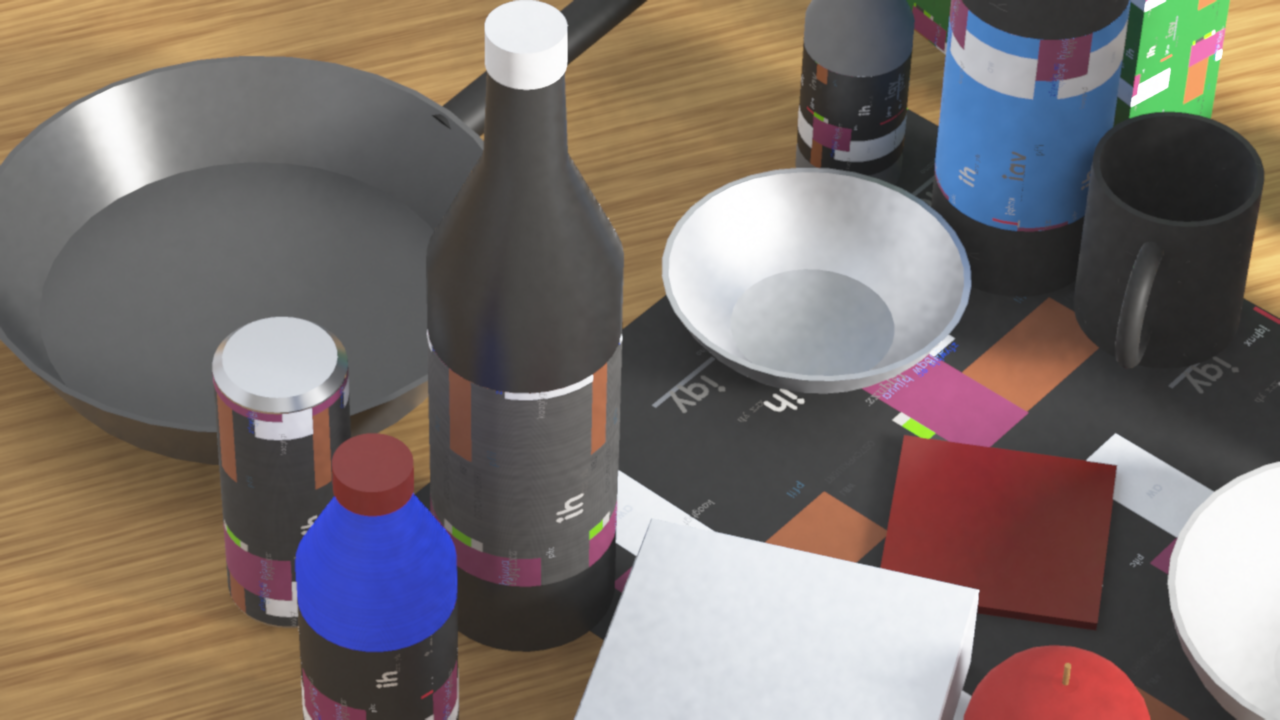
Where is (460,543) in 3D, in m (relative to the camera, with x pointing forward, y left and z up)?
(1.632, 0.072, -0.074)

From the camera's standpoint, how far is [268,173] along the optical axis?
6.107 ft

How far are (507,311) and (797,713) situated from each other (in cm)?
19.9

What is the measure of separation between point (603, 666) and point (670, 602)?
43 millimetres

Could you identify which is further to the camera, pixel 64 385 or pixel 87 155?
pixel 87 155

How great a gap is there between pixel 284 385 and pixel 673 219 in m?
0.319

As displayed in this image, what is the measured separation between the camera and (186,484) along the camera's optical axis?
1.727 m

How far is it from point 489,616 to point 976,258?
0.994 feet

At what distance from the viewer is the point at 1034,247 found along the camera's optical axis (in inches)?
70.83

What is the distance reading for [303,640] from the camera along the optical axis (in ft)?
5.077

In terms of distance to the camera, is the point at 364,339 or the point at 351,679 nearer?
the point at 351,679

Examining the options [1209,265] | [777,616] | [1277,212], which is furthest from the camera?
[1277,212]

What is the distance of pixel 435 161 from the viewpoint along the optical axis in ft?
6.024

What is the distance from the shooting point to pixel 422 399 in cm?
175.5

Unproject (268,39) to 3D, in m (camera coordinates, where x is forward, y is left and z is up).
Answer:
(1.935, 0.176, 0.152)

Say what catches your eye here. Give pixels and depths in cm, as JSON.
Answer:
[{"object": "tile", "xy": [1004, 528], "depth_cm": 171.3}, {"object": "pan", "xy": [234, 231], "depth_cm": 183.4}]

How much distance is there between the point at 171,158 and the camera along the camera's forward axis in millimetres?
1858

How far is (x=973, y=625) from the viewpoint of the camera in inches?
64.69
